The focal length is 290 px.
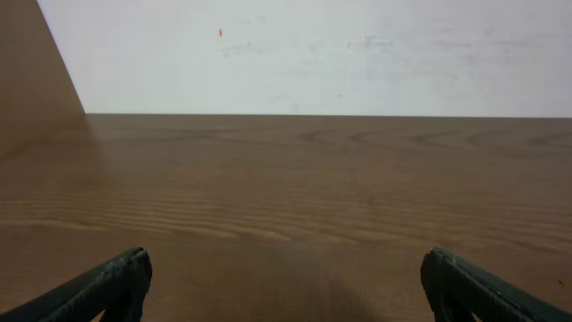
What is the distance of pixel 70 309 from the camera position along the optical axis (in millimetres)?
61

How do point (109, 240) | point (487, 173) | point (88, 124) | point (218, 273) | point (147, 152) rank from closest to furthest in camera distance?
point (218, 273)
point (109, 240)
point (487, 173)
point (147, 152)
point (88, 124)

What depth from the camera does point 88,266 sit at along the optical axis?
30.0 centimetres

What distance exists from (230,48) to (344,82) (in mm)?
231

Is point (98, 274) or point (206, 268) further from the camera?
point (206, 268)

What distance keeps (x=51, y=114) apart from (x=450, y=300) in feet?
2.420

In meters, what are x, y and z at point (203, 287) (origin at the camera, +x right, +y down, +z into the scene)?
(-0.081, 0.120, 0.275)

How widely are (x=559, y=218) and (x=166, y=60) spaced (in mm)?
665

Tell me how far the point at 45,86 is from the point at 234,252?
0.552 m

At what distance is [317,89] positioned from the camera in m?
0.584

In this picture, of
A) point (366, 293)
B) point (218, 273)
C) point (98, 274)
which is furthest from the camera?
point (218, 273)

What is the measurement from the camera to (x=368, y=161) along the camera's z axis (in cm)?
45.4

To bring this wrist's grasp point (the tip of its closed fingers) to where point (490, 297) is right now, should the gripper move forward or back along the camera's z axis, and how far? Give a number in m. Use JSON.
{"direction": "back", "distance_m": 0.029}

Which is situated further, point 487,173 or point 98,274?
point 487,173

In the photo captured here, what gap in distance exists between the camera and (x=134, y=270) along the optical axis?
0.282 feet

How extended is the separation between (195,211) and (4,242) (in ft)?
0.703

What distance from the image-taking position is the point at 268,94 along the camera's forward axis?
599 mm

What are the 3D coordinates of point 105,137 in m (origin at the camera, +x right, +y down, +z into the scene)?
(-0.354, -0.047, 0.559)

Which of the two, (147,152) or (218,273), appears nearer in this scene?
(218,273)

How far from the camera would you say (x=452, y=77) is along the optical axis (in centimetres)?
54.9

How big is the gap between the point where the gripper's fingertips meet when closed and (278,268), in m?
0.210

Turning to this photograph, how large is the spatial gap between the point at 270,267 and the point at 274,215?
7.7cm

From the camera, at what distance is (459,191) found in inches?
15.05

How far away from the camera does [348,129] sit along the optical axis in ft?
1.815

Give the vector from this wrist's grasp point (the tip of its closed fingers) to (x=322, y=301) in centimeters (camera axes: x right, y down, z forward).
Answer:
(3.2, 9.2, 16.4)

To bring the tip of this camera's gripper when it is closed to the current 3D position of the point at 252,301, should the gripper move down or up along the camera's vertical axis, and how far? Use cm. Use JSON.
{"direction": "down", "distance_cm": 9.3}

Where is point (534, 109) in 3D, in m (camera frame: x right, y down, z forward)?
(0.486, -0.102, 0.567)
